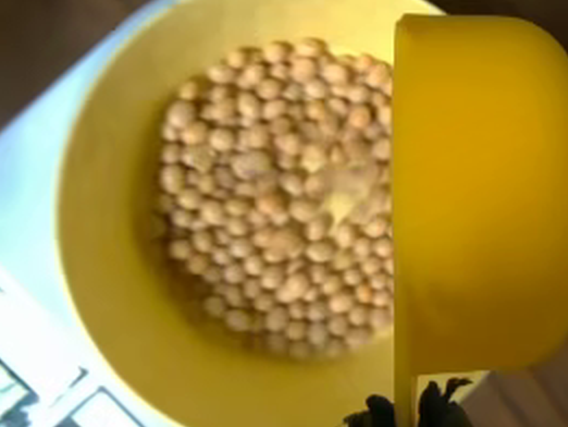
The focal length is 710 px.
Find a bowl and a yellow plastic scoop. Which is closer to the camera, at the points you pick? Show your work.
Bowl: pixel (251, 399), depth ≈ 19.1 cm
Yellow plastic scoop: pixel (492, 216), depth ≈ 10.0 cm
Comparison: 10.0 < 19.1
Answer: yellow plastic scoop
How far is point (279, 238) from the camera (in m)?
0.206
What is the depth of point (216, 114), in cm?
19.6
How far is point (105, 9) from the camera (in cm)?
23.7
